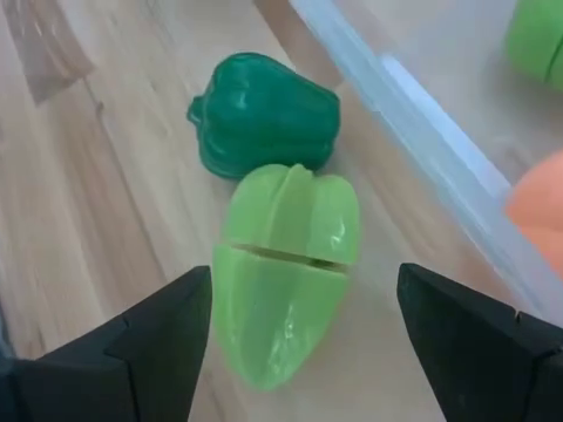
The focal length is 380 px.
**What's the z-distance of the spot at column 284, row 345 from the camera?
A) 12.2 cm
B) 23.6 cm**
A

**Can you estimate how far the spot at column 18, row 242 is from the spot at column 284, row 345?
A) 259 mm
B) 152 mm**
B

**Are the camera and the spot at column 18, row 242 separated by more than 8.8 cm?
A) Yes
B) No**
A

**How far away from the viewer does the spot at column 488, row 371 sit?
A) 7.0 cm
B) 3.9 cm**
A

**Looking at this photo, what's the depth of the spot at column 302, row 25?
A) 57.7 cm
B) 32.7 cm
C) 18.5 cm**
C

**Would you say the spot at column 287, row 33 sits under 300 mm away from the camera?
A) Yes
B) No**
A

